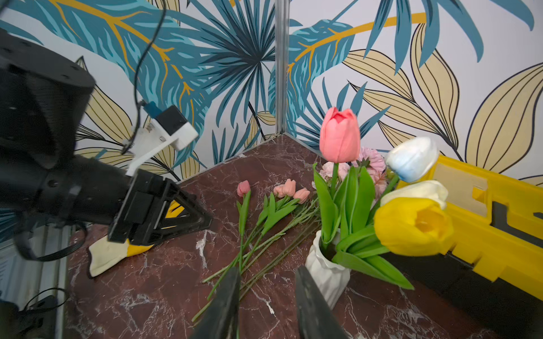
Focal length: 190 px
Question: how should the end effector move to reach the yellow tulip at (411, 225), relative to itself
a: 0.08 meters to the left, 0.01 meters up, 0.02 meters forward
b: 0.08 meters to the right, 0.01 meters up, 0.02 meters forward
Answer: b

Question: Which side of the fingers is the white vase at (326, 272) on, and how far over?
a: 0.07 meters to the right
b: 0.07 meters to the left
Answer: a

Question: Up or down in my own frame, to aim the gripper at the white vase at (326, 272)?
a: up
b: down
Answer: b

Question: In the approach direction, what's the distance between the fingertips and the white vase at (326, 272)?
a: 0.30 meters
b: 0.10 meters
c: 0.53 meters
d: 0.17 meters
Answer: b

